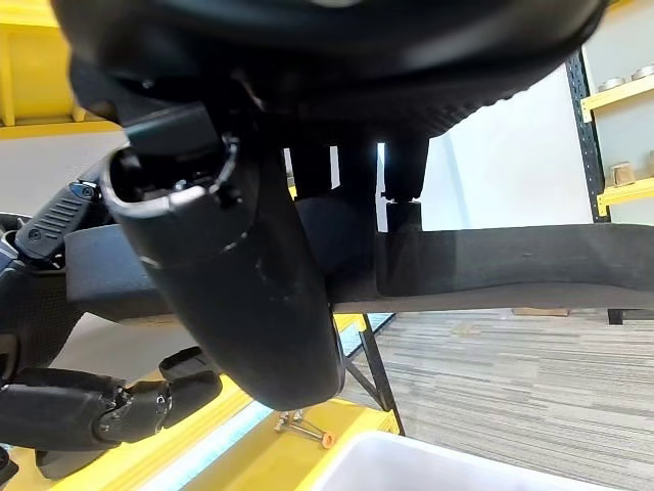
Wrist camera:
> Please determine whether the surface at 586,360 is closer to the camera than the surface at 402,284. Write 1 for yes and 0 for no.
0
> Please determine whether the surface at 358,441 is closer to the camera than the surface at 418,171. Write 1 for yes and 0 for no.
0
> Please determine whether the surface at 558,278 is closer to the camera than the surface at 215,226. Write 1 for yes and 0 for no.
0
> From the camera, how far is the surface at 196,289?
around 6.7 cm
